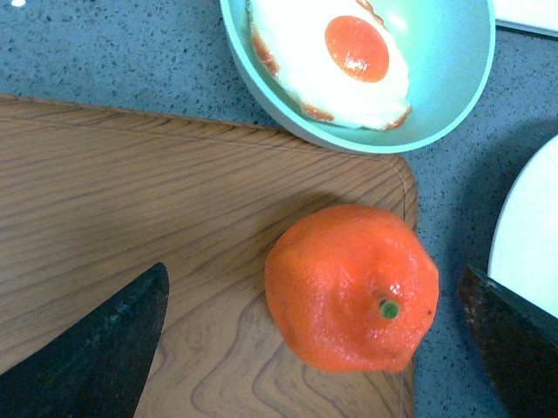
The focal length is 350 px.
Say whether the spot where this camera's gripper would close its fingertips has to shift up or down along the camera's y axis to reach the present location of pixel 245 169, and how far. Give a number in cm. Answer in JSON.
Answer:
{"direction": "up", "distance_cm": 4.1}

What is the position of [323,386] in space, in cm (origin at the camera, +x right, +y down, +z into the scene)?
(2.3, 8.9, 17.8)

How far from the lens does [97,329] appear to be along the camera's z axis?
0.07 m

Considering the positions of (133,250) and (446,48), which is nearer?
(133,250)

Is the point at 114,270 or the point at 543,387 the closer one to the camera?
the point at 543,387

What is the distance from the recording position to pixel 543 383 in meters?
0.07

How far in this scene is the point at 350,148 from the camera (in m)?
0.14

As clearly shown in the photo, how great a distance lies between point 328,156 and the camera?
189 mm

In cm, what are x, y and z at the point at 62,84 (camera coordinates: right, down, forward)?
(-10.5, -6.3, 16.7)

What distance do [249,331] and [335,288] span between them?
6.5 centimetres

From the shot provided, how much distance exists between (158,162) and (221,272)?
60mm

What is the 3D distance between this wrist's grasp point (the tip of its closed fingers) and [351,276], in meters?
0.03

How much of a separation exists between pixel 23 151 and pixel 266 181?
0.358ft

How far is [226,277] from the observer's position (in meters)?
0.17

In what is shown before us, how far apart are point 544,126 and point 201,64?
24.4cm

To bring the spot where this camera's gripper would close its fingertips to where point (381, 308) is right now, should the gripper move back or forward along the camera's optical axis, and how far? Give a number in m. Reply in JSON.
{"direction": "forward", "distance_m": 0.022}

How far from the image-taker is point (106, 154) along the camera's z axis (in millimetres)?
159

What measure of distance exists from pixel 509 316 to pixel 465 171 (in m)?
0.17

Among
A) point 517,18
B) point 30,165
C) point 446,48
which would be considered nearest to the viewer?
point 30,165

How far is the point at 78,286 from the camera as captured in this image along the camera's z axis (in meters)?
0.15

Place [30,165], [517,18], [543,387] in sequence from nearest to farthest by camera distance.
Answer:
[543,387], [30,165], [517,18]

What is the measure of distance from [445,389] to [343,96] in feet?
0.59

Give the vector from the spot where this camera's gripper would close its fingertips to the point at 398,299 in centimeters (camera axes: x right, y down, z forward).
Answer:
(3.3, 1.2, 2.4)

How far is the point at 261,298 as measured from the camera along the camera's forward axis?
0.17m

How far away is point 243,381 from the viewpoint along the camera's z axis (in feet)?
0.55

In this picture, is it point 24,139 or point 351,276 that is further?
point 24,139

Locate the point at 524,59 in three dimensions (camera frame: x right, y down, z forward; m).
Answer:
(0.180, -0.113, 0.252)
